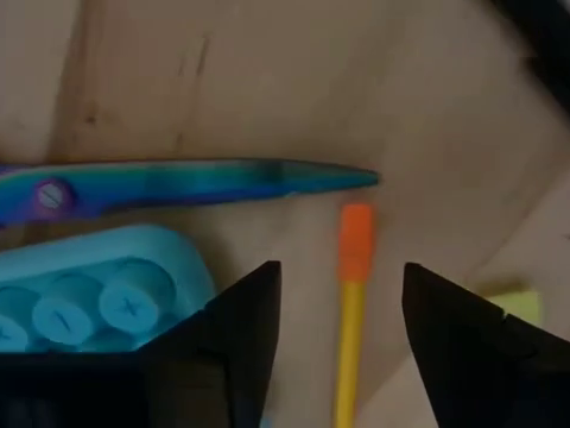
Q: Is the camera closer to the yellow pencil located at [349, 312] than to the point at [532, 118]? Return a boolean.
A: false
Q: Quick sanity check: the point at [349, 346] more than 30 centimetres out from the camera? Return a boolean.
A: false
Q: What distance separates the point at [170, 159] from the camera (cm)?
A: 11.2 centimetres
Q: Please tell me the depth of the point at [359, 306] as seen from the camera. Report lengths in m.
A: 0.129 metres
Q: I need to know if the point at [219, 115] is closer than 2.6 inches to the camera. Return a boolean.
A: false
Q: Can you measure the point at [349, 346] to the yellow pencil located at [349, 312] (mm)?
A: 16 millimetres
